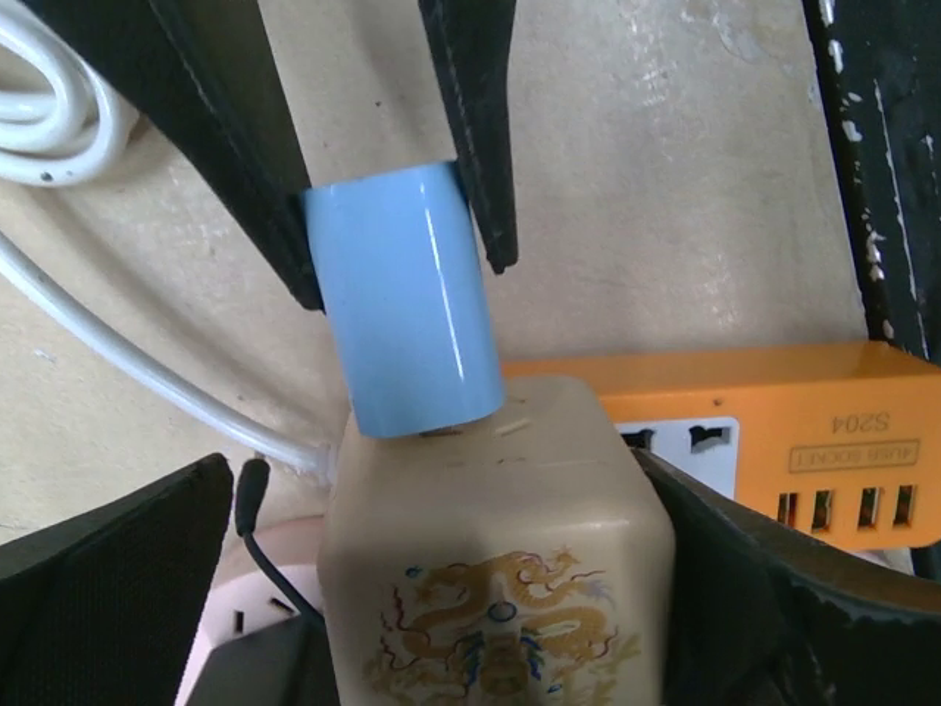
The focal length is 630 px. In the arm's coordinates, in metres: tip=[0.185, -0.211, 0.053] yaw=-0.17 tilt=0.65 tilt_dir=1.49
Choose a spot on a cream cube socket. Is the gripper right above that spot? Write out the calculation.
Cream cube socket: pixel (502, 543)
Going straight down, the gripper lands at: (430, 461)
Offset right in the image ≈ 0.017 m
Offset up in the image ≈ 0.009 m (measured in the arm's xy plane; from this camera angle, the point appears below the landing spot)
Image right, in the arm's axes = (cos(yaw), sin(yaw)) = (cos(-0.17), sin(-0.17)) = (0.986, -0.169)
Image up, in the arm's axes = (-sin(yaw), cos(yaw)) = (0.169, 0.986)
Move = offset right * image right + offset up * image up = 0.017 * (0.986, -0.169) + 0.009 * (0.169, 0.986) = (0.018, 0.006) m
Target = tip + move = (0.185, -0.211) + (0.018, 0.006) = (0.203, -0.205) m
Length of the move = sqrt(0.018^2 + 0.006^2) = 0.019 m
Lined up (within 0.02 m)? 0.019 < 0.02, so yes
